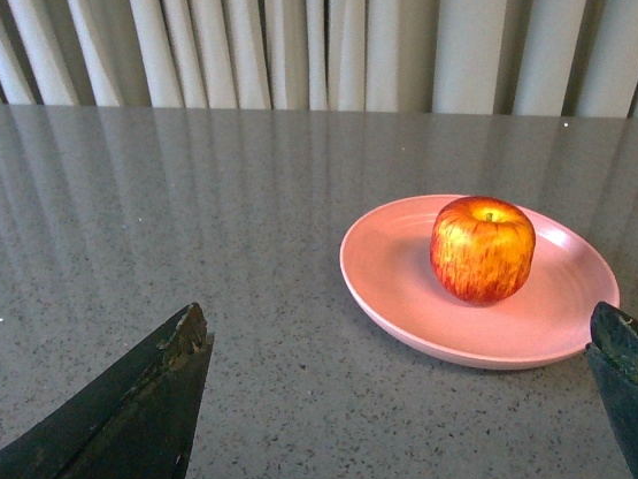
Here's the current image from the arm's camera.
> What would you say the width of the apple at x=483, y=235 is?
65mm
